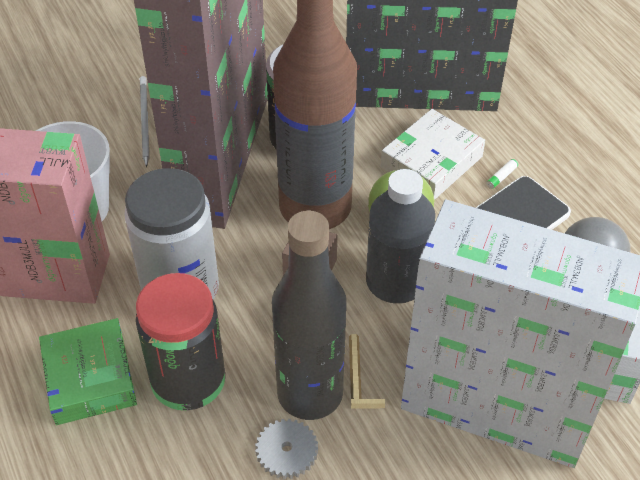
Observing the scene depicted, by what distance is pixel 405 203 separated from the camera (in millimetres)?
896

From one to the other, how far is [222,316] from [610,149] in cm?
46.7

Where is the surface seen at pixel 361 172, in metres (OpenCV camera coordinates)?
(0.044, -0.072, 1.096)

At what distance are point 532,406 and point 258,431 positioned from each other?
23.9cm

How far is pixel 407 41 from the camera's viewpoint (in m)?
1.083

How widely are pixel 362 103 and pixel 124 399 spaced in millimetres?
447

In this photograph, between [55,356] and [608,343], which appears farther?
[55,356]

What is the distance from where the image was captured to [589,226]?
964 mm

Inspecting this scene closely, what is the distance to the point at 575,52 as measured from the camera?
1.221m

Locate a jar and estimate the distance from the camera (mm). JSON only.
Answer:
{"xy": [180, 341], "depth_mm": 827}

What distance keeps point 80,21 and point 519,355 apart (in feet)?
2.428

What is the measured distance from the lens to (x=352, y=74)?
2.993 ft

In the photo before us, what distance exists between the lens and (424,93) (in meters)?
1.139

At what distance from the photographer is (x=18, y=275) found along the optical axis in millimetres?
961

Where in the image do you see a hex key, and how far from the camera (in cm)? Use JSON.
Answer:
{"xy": [357, 378], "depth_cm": 92.4}

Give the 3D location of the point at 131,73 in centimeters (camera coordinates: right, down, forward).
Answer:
(-22.0, -19.5, 119.6)

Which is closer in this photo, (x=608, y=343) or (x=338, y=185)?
(x=608, y=343)

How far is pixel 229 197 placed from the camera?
3.423ft
